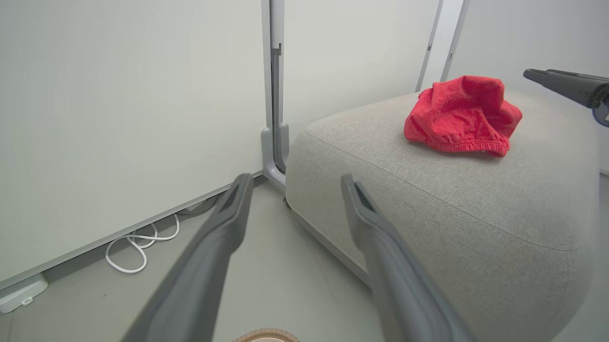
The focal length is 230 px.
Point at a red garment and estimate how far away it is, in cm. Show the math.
Location: (462, 120)
Opposite edges: (412, 109), (520, 119)
Apparent span = √((520 - 412)² + (119 - 109)²) = 108 px
Physical span ≈ 17.7 cm
Depth = focal length · physical span / apparent span = 230 · 17.7 / 108 = 37.7 cm
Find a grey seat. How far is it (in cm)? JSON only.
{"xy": [493, 216], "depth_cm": 30.1}
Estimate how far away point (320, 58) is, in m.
0.824
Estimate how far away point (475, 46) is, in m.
1.173
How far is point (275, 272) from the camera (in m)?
0.590
